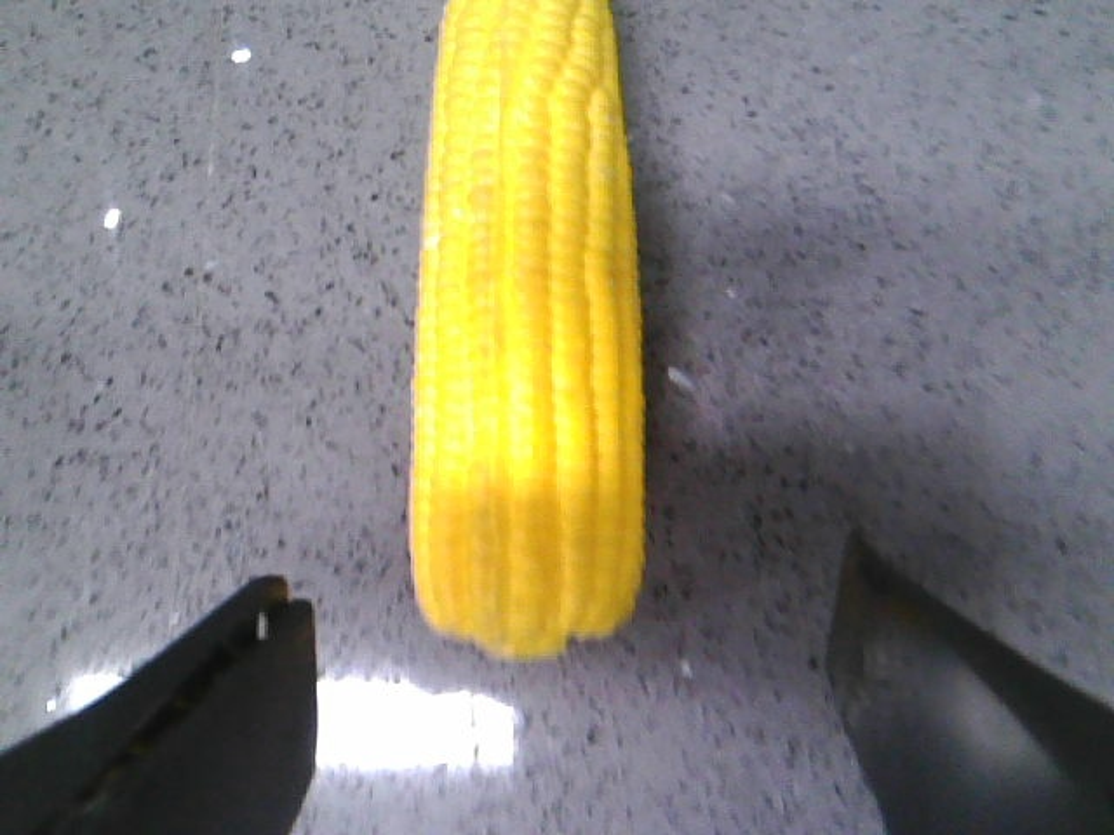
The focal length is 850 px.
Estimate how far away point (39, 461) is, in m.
0.22
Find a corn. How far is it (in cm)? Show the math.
Location: (528, 374)
Edge pixels: (418, 328), (639, 328)
Apparent size = 639 − 418 = 221 px
Physical size ≈ 4.8 cm
Distance = focal length × physical size / apparent size = 850 × 4.8 / 221 = 18.5 cm
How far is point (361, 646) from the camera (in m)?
0.21
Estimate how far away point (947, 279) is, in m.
0.22
